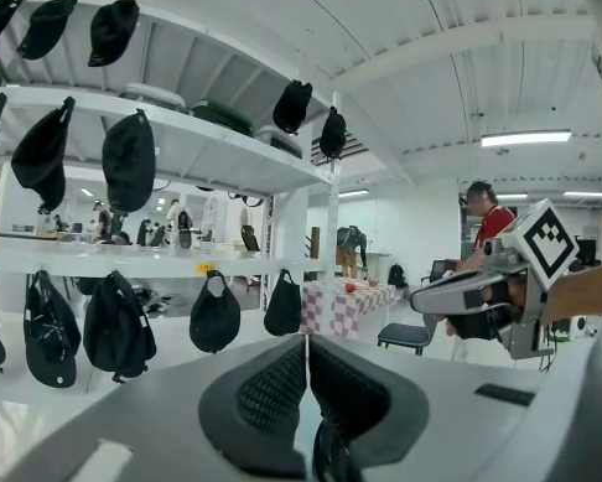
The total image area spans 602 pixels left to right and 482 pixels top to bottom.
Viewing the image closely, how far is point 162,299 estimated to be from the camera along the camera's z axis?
201.8 cm

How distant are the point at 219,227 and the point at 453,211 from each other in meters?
5.51

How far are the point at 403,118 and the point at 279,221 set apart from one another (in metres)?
2.38

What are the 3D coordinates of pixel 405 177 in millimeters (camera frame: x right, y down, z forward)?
(2229, -1356, 3585)

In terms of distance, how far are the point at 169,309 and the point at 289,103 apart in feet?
7.40

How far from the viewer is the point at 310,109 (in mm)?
926

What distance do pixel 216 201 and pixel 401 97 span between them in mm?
4604

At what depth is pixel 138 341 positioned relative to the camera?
33.2 centimetres

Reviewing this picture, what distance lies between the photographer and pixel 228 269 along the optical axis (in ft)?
1.82

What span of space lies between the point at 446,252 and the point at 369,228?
1889 millimetres

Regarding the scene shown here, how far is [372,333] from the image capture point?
4.852 ft

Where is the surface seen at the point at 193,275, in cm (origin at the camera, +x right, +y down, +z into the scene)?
(-30.4, 9.8, 48.6)

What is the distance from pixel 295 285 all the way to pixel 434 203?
14.211ft

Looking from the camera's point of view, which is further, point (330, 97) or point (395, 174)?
point (395, 174)

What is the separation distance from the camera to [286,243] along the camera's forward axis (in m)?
1.29

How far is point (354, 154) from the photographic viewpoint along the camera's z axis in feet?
12.87

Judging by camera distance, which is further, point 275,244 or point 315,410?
point 275,244

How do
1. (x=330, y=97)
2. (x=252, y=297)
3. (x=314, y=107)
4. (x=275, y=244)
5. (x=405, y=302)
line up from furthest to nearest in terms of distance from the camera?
(x=405, y=302) → (x=252, y=297) → (x=330, y=97) → (x=275, y=244) → (x=314, y=107)

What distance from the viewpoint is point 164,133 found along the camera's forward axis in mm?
468

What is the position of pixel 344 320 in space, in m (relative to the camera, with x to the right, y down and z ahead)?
(0.296, 0.536, 1.187)

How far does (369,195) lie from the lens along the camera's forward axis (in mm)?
4675

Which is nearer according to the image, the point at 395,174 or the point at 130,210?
the point at 130,210

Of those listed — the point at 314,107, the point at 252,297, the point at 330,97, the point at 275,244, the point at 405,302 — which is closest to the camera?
the point at 314,107
